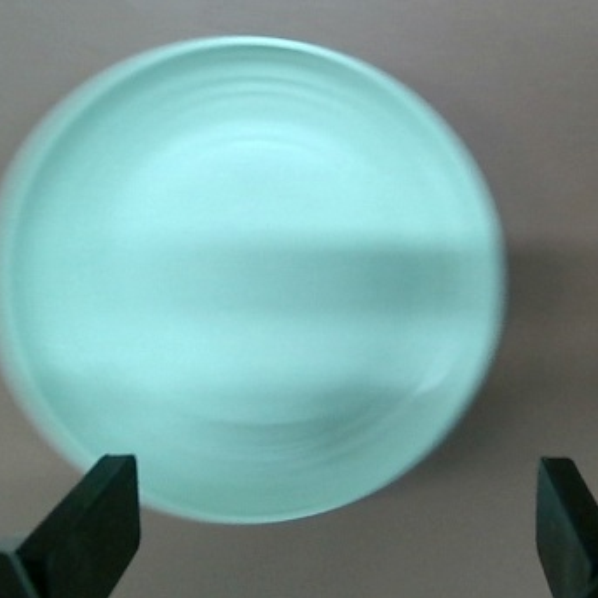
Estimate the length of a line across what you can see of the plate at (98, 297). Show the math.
Real size ≈ 19.6 cm
Opposite edges: (243, 37), (243, 523)
Apparent size = 523 - 37 = 486 px
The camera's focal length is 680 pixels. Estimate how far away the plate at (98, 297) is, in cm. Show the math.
Distance from the camera = focal length × real size / apparent size = 680 × 19.6 / 486 = 27.4 cm
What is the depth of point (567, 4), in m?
0.28
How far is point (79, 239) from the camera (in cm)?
27.7
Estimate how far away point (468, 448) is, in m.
0.31
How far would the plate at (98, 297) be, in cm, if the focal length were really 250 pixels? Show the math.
Distance from the camera = focal length × real size / apparent size = 250 × 19.6 / 486 = 10.1 cm
